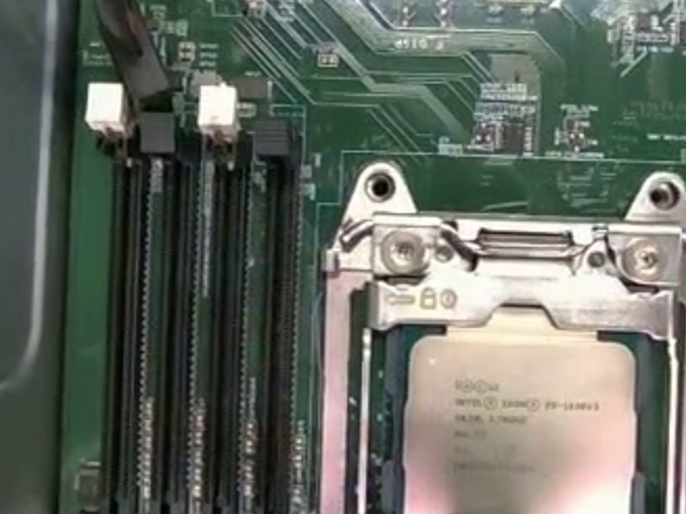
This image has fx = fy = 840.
The distance separating the cpu at (521, 433) and the lowered cover at (511, 253) is roughly 3.4 centimetres.
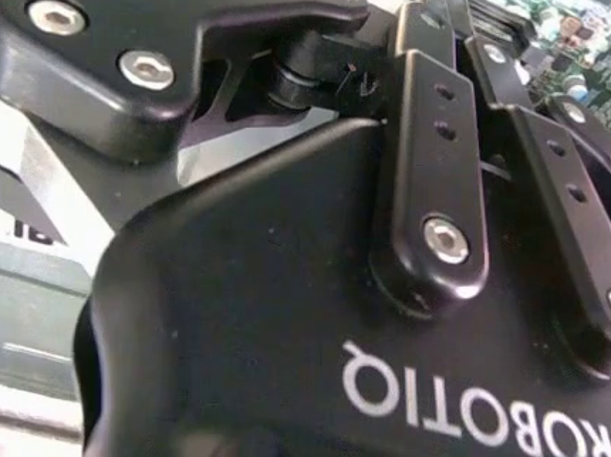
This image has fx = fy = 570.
The distance separating the spot at pixel (273, 240) and the spot at pixel (441, 285) is roughly 1.9 centimetres.
